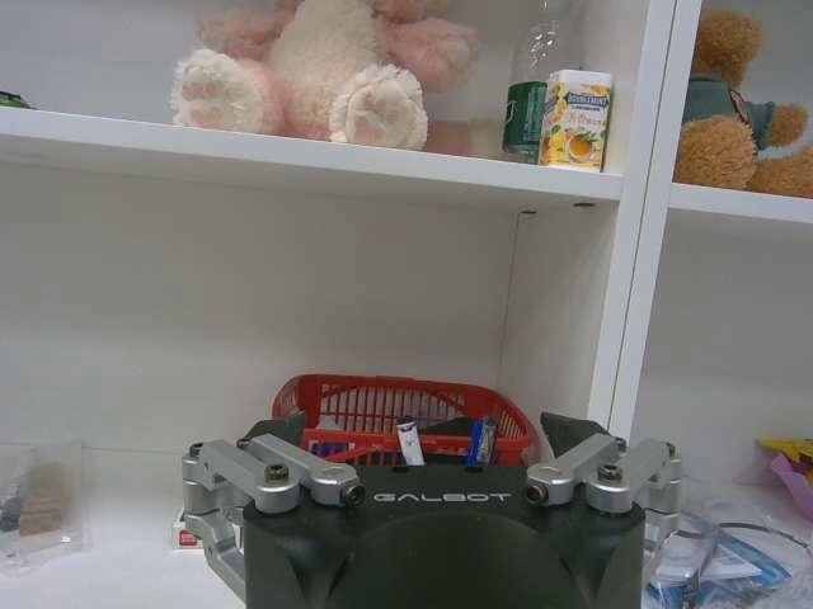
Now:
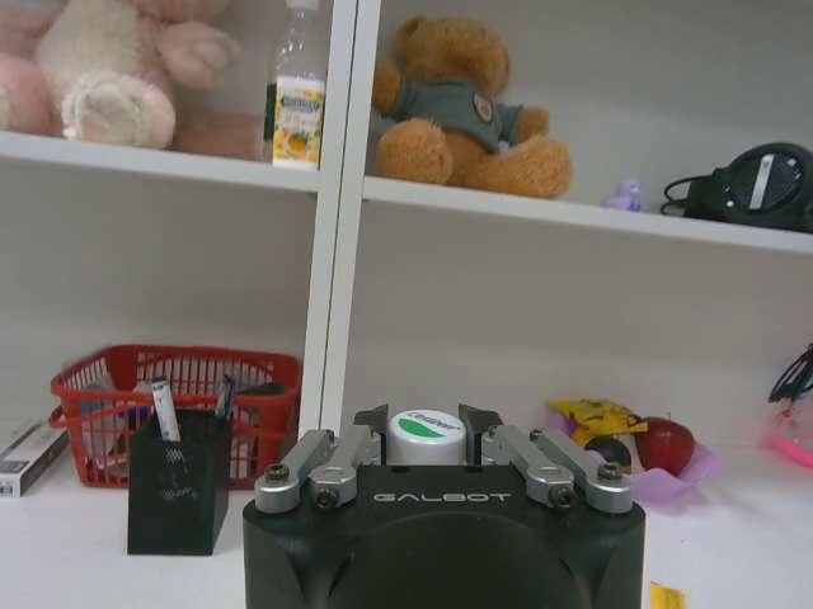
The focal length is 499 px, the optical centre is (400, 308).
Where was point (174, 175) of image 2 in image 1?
[463, 182]
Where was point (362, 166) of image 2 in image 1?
[671, 171]
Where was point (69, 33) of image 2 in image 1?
[308, 35]
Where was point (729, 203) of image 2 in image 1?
out of view
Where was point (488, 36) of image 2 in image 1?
[751, 22]
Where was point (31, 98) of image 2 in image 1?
[277, 105]
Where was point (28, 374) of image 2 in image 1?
[206, 406]
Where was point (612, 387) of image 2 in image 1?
out of view
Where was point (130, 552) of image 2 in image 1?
out of view
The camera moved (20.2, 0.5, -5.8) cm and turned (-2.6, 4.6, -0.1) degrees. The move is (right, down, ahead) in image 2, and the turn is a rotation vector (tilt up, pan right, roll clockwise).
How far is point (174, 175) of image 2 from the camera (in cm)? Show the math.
In image 1: (463, 182)
Lens distortion: small
Without the rotation = (463, 182) rotated by (2.6, -4.6, 0.1) degrees = (423, 159)
Disparity in x = 423 - 174 = 249 px
Pixels from centre = 423 - 400 = 23 px
Depth = (focal length · move right - pixels from centre · move ahead) / disparity = (499 · 20.2 - 23 · (-5.8)) / 249 = (10079.8 - (-133.4)) / 249 = 10213.2 / 249 = 41.0 cm
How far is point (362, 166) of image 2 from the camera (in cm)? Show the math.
In image 1: (671, 171)
Lens distortion: small
Without the rotation = (671, 171) rotated by (2.6, -4.6, 0.1) degrees = (625, 153)
Disparity in x = 625 - 362 = 263 px
Pixels from centre = 625 - 400 = 225 px
Depth = (focal length · move right - pixels from centre · move ahead) / disparity = (499 · 20.2 - 225 · (-5.8)) / 263 = (10079.8 - (-1305)) / 263 = 11384.8 / 263 = 43.3 cm
